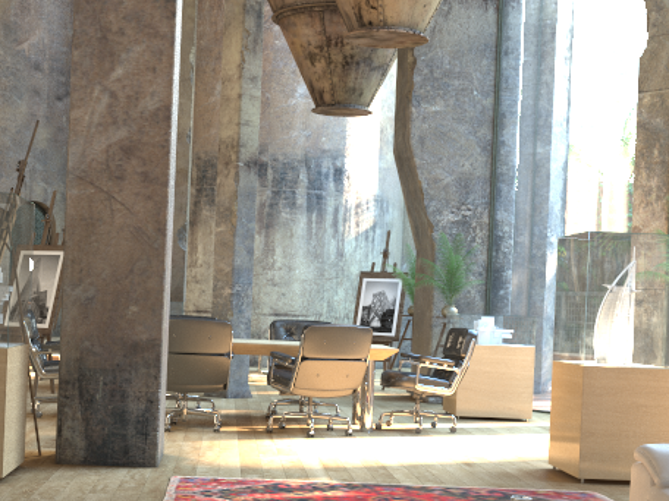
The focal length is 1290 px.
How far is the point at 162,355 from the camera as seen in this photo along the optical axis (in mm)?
7713

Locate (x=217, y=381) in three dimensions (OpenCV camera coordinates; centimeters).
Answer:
(-91, 102, 995)

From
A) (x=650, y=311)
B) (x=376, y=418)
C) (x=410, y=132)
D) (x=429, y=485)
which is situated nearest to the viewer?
(x=429, y=485)

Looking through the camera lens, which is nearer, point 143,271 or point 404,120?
point 143,271

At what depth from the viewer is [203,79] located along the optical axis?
21486mm

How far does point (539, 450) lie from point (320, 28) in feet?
27.7

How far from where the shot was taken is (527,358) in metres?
12.4

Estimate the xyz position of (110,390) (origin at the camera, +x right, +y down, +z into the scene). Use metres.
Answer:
(-1.35, 0.84, 7.67)

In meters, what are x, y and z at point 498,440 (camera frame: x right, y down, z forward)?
(1.32, 1.54, 10.42)

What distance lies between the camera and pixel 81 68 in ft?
25.4

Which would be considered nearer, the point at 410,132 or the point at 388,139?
the point at 410,132

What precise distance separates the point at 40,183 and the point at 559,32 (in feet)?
43.8

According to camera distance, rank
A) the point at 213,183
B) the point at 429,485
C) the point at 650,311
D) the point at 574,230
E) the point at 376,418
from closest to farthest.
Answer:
the point at 429,485 → the point at 376,418 → the point at 213,183 → the point at 574,230 → the point at 650,311

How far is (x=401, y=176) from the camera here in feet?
51.0

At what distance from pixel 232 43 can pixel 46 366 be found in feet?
16.2

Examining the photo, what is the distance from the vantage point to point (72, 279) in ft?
25.2

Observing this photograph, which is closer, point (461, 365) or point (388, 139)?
point (461, 365)

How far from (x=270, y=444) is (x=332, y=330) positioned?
1.09m

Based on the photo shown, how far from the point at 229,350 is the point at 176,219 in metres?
5.01

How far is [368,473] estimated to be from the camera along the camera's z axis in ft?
25.8

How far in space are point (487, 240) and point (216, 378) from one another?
17.5 feet

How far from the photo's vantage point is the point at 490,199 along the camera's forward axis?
1446cm

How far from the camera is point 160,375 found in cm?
770
